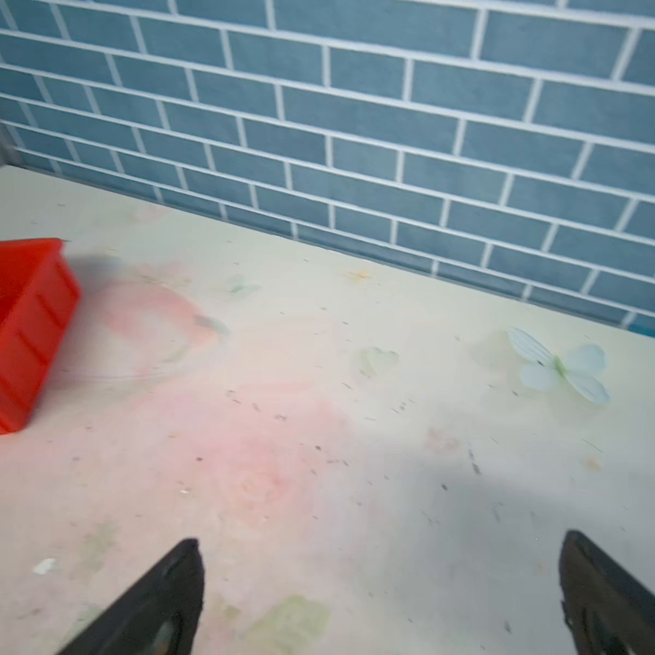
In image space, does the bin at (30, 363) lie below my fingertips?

no

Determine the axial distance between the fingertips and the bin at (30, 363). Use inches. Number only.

8.6

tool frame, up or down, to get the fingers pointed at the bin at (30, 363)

down

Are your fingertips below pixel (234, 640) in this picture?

no

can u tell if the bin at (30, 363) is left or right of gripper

left

